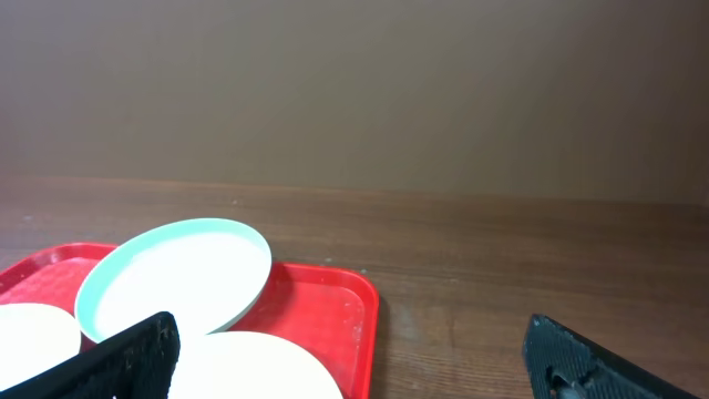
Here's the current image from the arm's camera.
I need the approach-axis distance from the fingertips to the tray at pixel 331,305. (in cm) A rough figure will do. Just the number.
22
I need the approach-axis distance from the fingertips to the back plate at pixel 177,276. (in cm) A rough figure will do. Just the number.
25
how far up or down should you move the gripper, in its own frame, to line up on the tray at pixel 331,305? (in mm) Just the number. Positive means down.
181
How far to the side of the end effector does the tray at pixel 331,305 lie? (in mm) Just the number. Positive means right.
-21
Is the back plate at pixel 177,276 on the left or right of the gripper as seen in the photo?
left
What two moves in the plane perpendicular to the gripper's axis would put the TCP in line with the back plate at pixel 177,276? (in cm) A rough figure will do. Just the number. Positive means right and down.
[-20, 17]
